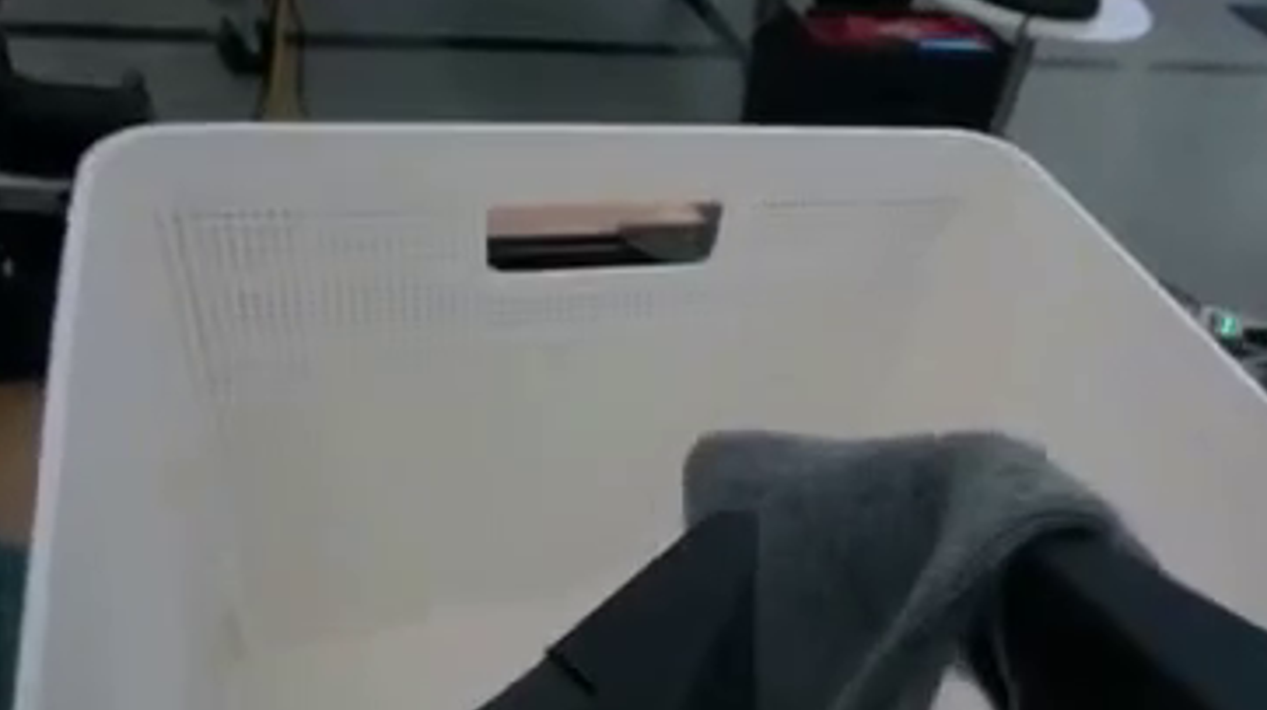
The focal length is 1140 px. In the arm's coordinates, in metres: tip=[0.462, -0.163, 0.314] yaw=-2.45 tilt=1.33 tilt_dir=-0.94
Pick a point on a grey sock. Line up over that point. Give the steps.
Grey sock: at (873, 554)
Where the gripper would land: (891, 559)
Gap right in the image: about -0.001 m
Gap up in the image: about 0.002 m
Image right, in the arm's axes = (cos(yaw), sin(yaw)) = (cos(-2.45), sin(-2.45)) = (-0.770, -0.638)
Image up, in the arm's axes = (-sin(yaw), cos(yaw)) = (0.638, -0.770)
Move = gap right * image right + gap up * image up = -0.001 * (-0.770, -0.638) + 0.002 * (0.638, -0.770) = (0.002, -0.001) m
Target = tip + move = (0.462, -0.163) + (0.002, -0.001) = (0.464, -0.164) m
Distance to move = sqrt(0.002^2 + (-0.001)^2) = 0.002 m
Already lined up (within 0.02 m)? 0.002 < 0.02, so yes
